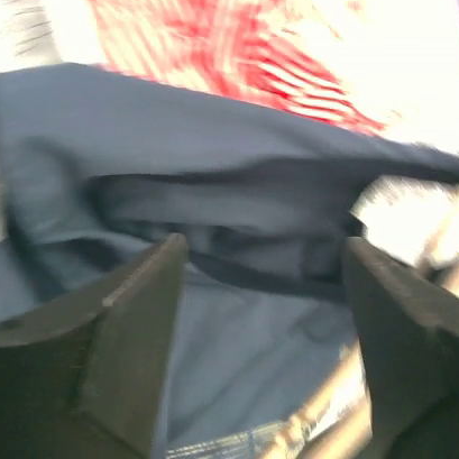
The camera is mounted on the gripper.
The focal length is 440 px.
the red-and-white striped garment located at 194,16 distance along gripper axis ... 24 centimeters
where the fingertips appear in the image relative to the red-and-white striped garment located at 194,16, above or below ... below
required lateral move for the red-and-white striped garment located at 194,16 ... left
